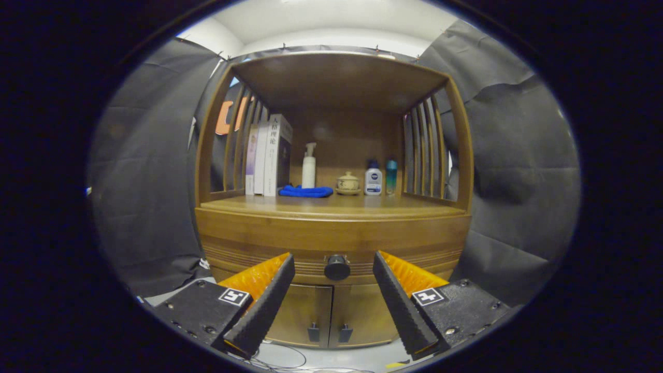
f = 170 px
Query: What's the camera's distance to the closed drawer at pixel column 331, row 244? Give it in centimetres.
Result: The closed drawer at pixel column 331, row 244 sits about 24.2 cm away.
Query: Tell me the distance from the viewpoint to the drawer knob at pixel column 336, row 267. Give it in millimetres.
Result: The depth is 203 mm.
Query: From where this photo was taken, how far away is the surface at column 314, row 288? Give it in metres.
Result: 0.240 m or so.
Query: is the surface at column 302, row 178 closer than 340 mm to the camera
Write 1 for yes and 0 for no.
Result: 0
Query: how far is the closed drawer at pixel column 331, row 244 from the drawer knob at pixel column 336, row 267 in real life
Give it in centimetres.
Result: I'd say 4.7 cm.
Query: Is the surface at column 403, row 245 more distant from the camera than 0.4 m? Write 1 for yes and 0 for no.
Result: 0
